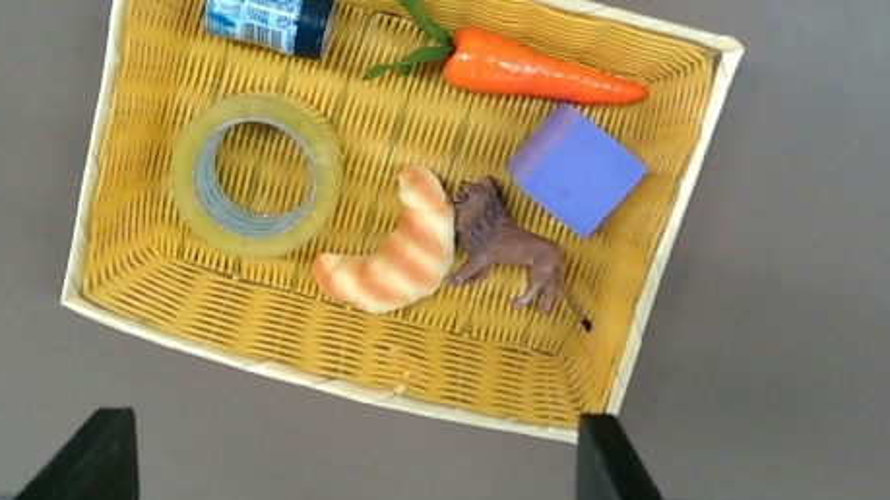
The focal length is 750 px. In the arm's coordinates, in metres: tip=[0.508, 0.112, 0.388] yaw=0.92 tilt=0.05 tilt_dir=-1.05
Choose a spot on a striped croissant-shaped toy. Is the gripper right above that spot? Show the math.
Striped croissant-shaped toy: at (381, 281)
Where the gripper would land: (404, 154)
Gap right in the picture ~ -0.018 m
Gap up in the picture ~ -0.085 m
Picture right, in the arm's axes = (cos(yaw), sin(yaw)) = (cos(0.92), sin(0.92)) = (0.606, 0.796)
Picture up, in the arm's axes = (-sin(yaw), cos(yaw)) = (-0.796, 0.606)
Move = gap right * picture right + gap up * picture up = -0.018 * (0.606, 0.796) + (-0.085) * (-0.796, 0.606) = (0.057, -0.066) m
Target = tip + move = (0.508, 0.112) + (0.057, -0.066) = (0.565, 0.046) m
Distance to move = sqrt(0.057**2 + (-0.066)**2) = 0.087 m
Lined up (within 0.02 m)? 0.087 >= 0.02, so no
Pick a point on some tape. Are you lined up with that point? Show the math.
Tape: at (247, 233)
Where the gripper would land: (404, 154)
Gap right in the picture ~ -0.106 m
Gap up in the picture ~ -0.046 m
Picture right, in the arm's axes = (cos(yaw), sin(yaw)) = (cos(0.92), sin(0.92)) = (0.606, 0.796)
Picture up, in the arm's axes = (-sin(yaw), cos(yaw)) = (-0.796, 0.606)
Move = gap right * picture right + gap up * picture up = -0.106 * (0.606, 0.796) + (-0.046) * (-0.796, 0.606) = (-0.028, -0.112) m
Target = tip + move = (0.508, 0.112) + (-0.028, -0.112) = (0.480, 0.000) m
Distance to move = sqrt((-0.028)**2 + (-0.112)**2) = 0.115 m
Lined up (within 0.02 m)? 0.115 >= 0.02, so no
